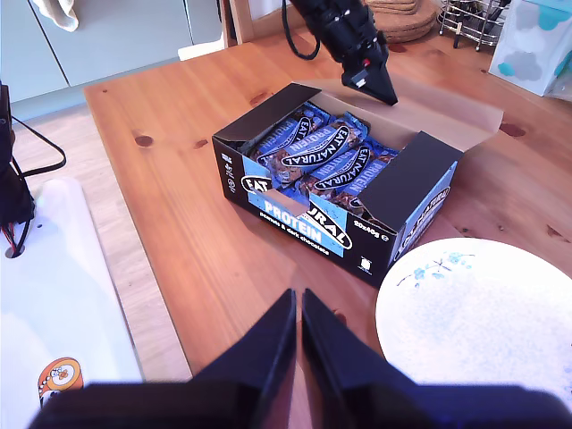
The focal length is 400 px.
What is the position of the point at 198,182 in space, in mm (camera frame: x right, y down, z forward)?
(-121, -44, 525)

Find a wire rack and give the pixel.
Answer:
(469, 19)

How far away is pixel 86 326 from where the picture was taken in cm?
37.2

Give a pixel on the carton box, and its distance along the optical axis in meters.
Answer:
[331,180], 0.432 meters

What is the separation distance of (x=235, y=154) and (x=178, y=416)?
0.386 meters

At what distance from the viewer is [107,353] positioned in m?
0.356

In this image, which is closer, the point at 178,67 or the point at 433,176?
the point at 433,176

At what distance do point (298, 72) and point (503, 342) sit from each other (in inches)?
21.01

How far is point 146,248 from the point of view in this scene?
0.457 meters

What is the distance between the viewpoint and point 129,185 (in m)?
0.527

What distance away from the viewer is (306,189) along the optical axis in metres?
0.425

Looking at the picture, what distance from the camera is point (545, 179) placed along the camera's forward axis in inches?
20.02

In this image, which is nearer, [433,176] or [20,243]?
[433,176]

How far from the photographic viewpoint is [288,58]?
747mm

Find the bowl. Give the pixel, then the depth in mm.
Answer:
[483, 322], 374 mm

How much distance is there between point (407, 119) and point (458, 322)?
0.221 meters

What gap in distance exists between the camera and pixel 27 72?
1.735 metres

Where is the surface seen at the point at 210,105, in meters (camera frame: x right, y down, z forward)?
(-0.131, -0.179, 0.649)

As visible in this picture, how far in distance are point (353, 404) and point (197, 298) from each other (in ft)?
1.194
